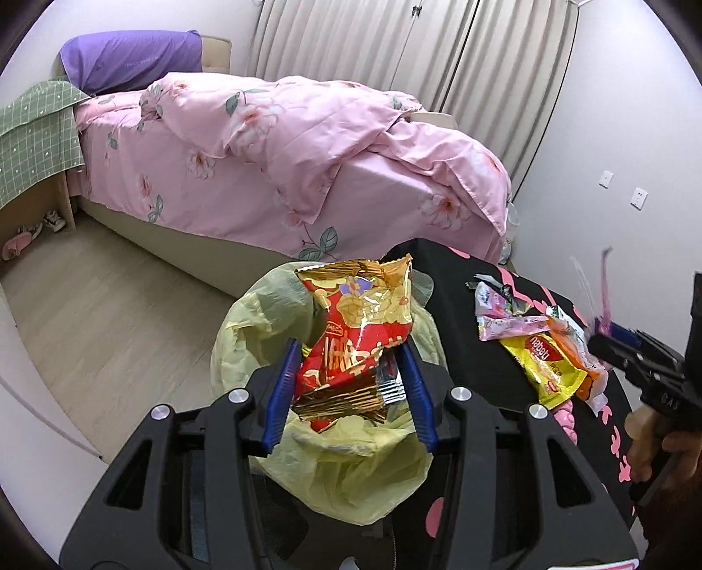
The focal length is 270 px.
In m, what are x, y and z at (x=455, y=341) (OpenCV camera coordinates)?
(0.123, 0.071, 0.287)

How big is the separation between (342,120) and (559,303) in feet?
2.118

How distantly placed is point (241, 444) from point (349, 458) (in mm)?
155

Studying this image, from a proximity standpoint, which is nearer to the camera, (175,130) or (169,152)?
(175,130)

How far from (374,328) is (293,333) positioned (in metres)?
0.227

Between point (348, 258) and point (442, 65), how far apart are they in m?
2.038

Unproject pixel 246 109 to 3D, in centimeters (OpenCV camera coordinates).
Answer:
(-19.1, -32.2, 40.8)

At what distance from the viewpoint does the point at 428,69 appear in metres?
1.599

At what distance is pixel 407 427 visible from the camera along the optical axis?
20.1cm

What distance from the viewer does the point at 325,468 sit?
178mm

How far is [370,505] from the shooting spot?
0.192m

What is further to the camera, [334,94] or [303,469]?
[334,94]

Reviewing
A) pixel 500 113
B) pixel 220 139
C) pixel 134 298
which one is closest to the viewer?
pixel 220 139

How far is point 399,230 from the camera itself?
55.8 cm

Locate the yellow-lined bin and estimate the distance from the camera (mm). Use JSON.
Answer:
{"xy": [333, 460], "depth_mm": 176}

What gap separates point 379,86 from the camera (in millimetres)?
1803

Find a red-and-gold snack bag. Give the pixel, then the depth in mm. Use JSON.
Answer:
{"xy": [355, 333], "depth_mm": 108}

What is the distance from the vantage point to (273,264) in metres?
0.700

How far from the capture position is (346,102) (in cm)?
49.3
